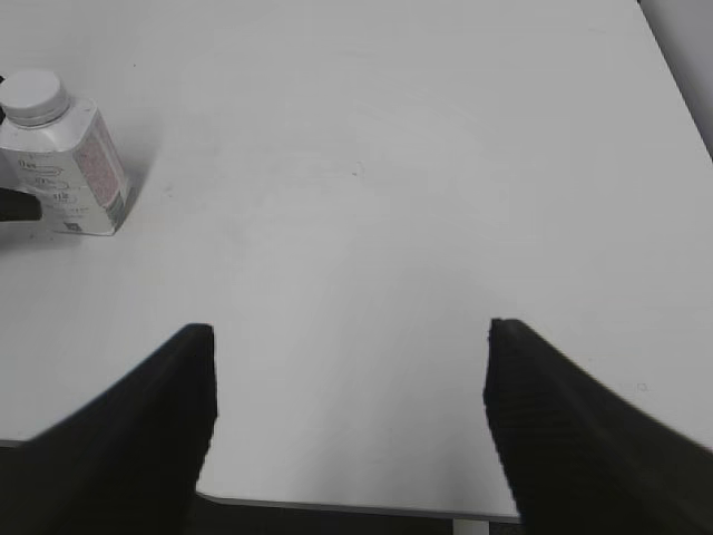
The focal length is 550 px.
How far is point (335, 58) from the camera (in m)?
0.58
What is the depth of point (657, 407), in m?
0.36
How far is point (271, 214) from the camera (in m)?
0.45
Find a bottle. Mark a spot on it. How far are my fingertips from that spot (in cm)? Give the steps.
Where the fingertips would meet: at (353, 361), depth ≈ 12.1 cm
Bottle: at (67, 168), depth ≈ 37.5 cm
Forward = object depth − fingertip depth = 37.5 − 12.1 = 25.4 cm
Right of the fingertips ≈ -19.7 cm
Down from the fingertips ≈ -7.9 cm
Distance = √(forward² + right² + down²) = √(25.4² + (-19.7)² + (-7.9)²) = 33.1 cm
